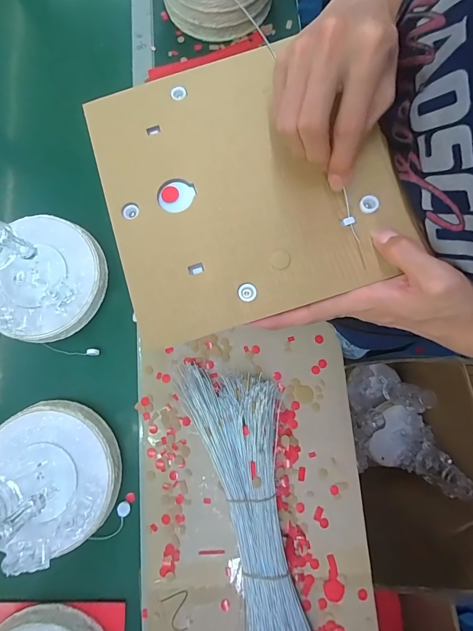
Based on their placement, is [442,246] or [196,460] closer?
[442,246]

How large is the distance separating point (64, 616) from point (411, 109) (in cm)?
73.3

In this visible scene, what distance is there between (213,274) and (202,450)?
39.7 centimetres

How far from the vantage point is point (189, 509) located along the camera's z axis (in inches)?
21.46

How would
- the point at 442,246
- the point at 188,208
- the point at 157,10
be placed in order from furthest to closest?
1. the point at 157,10
2. the point at 188,208
3. the point at 442,246

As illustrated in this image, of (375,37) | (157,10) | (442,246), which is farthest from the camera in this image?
(157,10)

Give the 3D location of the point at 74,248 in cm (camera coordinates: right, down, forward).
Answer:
(-27.6, -11.5, 55.7)

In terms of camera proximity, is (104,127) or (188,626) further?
(188,626)

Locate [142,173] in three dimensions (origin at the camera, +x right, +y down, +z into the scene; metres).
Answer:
(-0.075, -0.114, 0.259)

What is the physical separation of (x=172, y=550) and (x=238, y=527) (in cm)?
10.6

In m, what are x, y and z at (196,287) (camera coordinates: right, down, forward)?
(-0.029, -0.021, 0.244)

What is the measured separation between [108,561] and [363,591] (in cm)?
39.7

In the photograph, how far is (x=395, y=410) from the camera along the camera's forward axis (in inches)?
45.48

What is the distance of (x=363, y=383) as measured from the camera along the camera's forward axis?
3.944ft

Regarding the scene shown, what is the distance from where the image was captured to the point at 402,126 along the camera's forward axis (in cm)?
22.9

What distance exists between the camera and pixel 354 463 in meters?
0.570

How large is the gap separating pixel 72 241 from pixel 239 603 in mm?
604

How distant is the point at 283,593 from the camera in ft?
1.646

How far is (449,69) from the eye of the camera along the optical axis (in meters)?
0.188

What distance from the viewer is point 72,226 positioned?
55.8 centimetres

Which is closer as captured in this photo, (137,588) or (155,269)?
(155,269)

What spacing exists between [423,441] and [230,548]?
814mm

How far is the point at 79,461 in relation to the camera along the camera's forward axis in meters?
0.518
